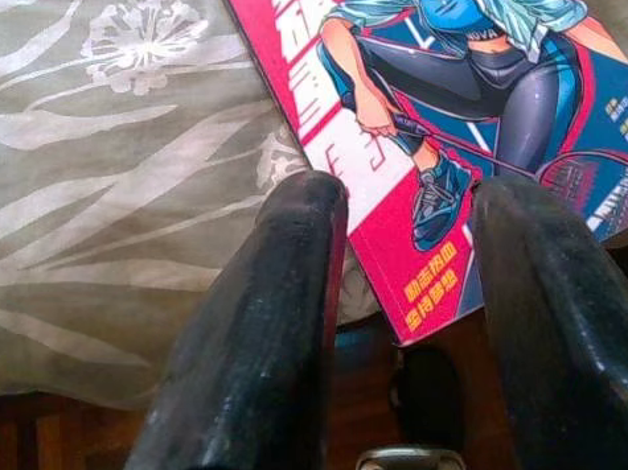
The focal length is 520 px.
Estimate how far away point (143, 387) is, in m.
0.288
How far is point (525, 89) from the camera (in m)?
0.232
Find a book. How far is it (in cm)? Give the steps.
Pixel: (430, 52)
Edges: (304, 149), (586, 5)
Size in the image = sqrt((586 - 304)**2 + (149 - 5)**2) = 317 px
True size ~ 14.6 cm
Distance = focal length * true size / size in the image = 520 * 14.6 / 317 = 23.9 cm
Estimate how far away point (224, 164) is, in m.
0.241
